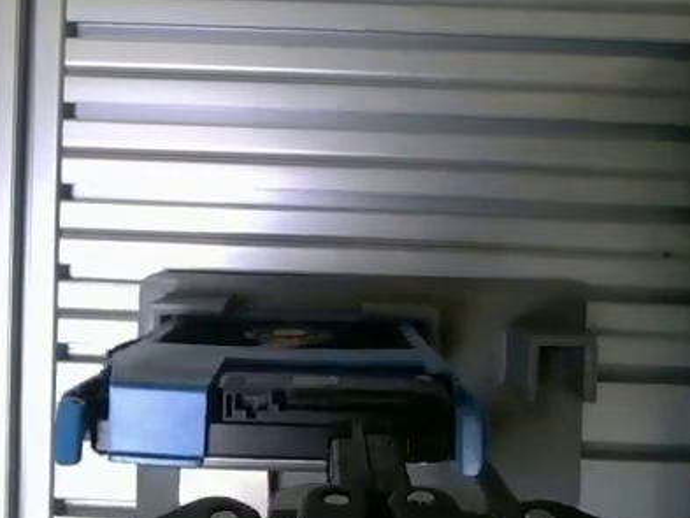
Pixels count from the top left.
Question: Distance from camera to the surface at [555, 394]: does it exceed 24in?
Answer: No

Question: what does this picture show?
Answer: a close view of a blue and black boxy device on a grey plate over a slotted metal surface, with dark gripper parts at the bottom.

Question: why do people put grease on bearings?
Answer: it cuts down friction and wear so the parts turn smoothly and last longer.

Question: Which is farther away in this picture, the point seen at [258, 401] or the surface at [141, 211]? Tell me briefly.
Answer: The surface at [141, 211] is the more distant one.

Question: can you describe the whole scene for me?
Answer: a boxy device with blue and black parts sits over a grey plate, which rests on a ridged metal surface with slots running across it. there's a small grey bracket on the right side of the plate, and black gripper parts poke in from the bottom edge. bright light reflects off the metal on the left.

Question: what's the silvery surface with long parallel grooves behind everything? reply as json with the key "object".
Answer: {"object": "slotted metal panel"}

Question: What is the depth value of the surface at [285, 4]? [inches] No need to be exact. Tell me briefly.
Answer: Approximately 13in.

